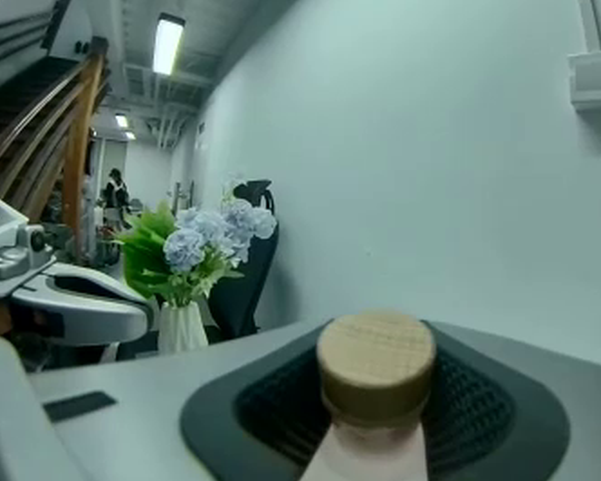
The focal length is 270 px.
The photo places pixel column 556, row 131 at a depth of 29.0cm.
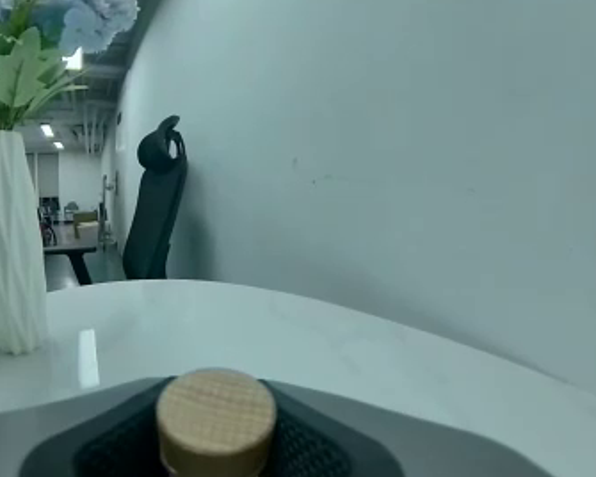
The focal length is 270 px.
The photo places the tall white ribbed vase at column 6, row 248 at a depth of 13.7cm.
